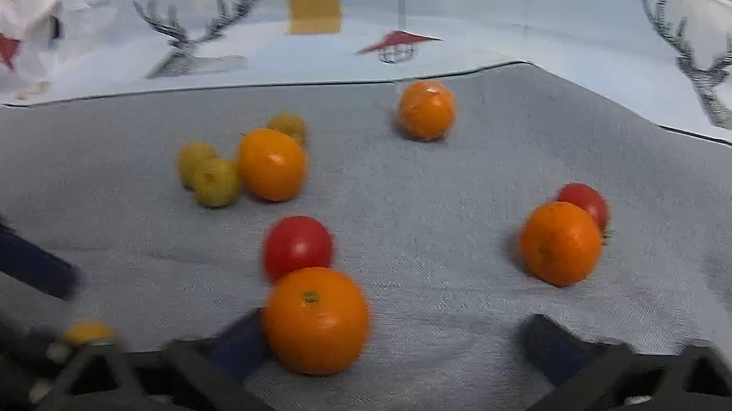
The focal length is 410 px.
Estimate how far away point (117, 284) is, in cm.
15.2
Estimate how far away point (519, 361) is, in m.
0.134
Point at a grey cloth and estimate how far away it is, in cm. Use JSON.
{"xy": [722, 249], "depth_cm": 17.2}
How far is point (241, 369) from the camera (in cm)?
10.3
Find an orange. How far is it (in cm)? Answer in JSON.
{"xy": [315, 315], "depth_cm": 12.4}
